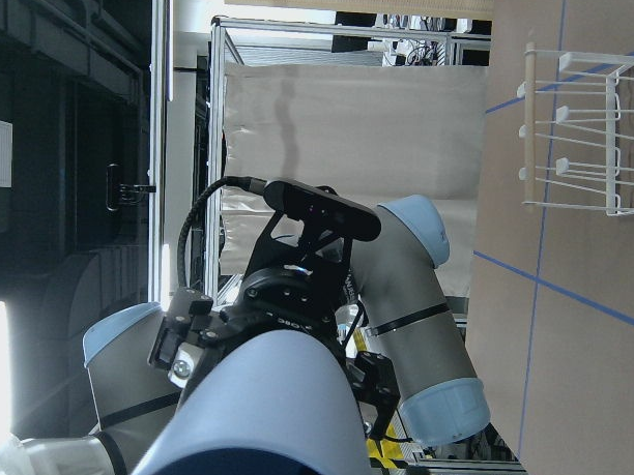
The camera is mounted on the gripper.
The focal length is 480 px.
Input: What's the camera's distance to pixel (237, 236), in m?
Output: Approx. 1.915 m.
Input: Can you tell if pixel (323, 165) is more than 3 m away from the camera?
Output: No.
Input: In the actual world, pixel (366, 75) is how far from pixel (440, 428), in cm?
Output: Approx. 164.2 cm.
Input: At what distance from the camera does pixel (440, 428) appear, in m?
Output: Approx. 0.401 m.
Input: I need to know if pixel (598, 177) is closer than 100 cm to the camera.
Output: Yes.
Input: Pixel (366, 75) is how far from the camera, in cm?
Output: Approx. 183.8 cm.
